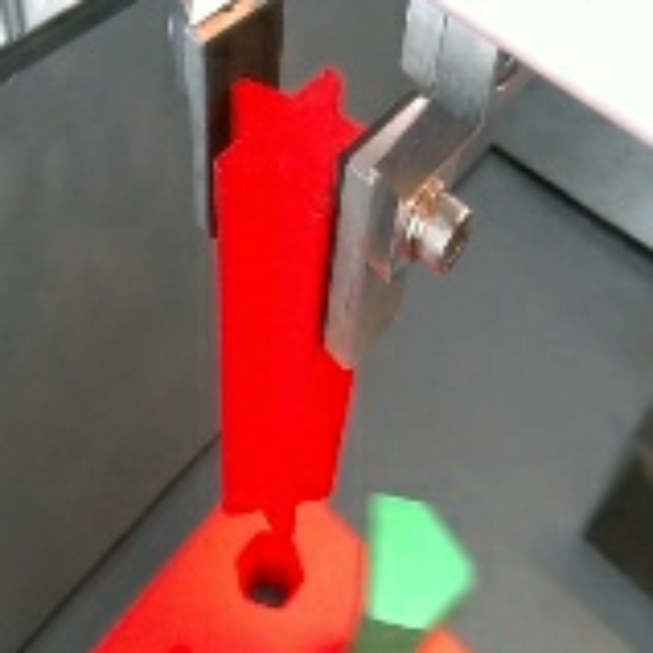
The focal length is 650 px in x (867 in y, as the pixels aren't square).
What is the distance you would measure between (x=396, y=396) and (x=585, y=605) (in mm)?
157

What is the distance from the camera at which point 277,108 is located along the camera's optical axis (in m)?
0.132

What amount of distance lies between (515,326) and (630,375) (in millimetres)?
86

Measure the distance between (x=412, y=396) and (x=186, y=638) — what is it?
8.80 inches

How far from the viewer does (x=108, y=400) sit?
14.94 inches

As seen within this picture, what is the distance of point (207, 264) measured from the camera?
426 millimetres

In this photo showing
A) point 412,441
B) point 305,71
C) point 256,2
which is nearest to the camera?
point 256,2

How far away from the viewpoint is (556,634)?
0.394 metres

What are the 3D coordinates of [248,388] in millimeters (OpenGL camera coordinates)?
(-19, -11, -156)

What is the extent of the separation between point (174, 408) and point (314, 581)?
0.131m

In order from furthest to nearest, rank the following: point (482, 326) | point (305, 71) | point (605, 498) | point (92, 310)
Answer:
point (482, 326)
point (305, 71)
point (605, 498)
point (92, 310)

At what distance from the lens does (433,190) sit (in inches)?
4.43

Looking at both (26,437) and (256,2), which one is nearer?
(256,2)

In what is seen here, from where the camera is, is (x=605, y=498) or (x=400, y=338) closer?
(x=605, y=498)

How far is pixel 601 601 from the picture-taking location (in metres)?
0.410

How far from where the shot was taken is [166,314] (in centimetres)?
40.6

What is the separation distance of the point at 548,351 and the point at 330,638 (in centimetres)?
27.3

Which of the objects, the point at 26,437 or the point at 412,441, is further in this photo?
the point at 412,441

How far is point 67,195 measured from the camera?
1.204 ft

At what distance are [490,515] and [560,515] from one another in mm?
47

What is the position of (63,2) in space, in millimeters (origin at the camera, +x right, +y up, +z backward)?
(-215, 199, -517)

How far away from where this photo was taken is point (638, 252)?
583 millimetres

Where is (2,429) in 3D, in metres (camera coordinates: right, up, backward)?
(-0.181, -0.042, -0.338)
